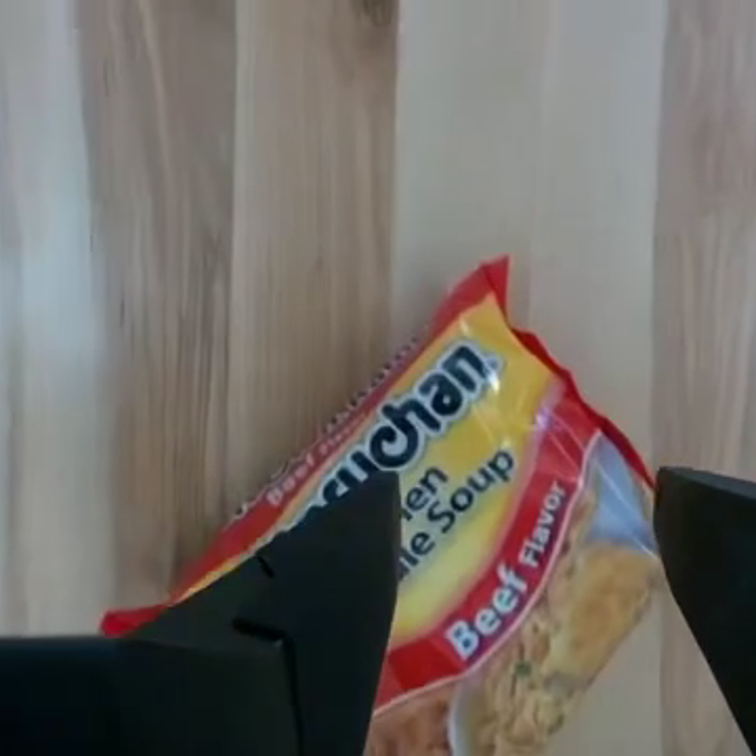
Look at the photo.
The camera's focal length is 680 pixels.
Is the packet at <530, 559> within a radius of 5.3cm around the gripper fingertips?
no
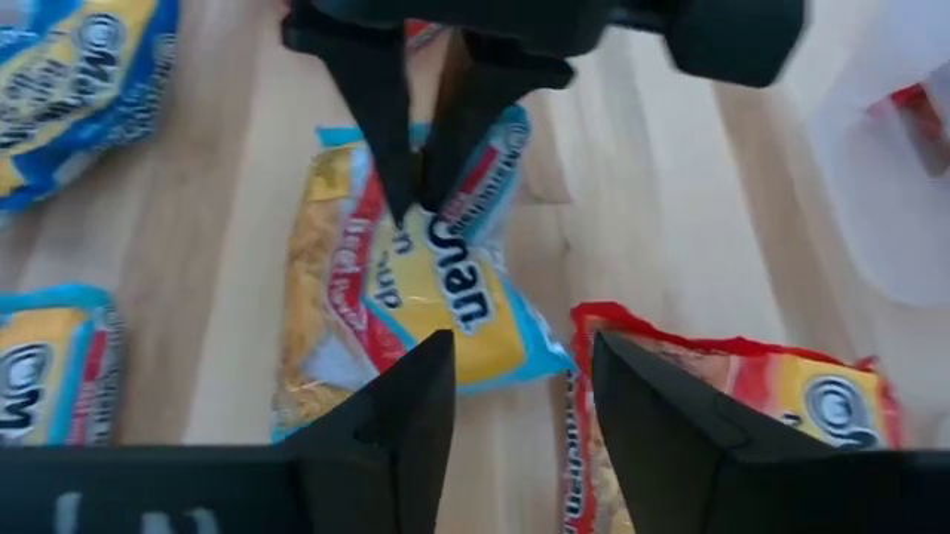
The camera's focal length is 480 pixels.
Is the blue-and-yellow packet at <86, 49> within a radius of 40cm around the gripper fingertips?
yes
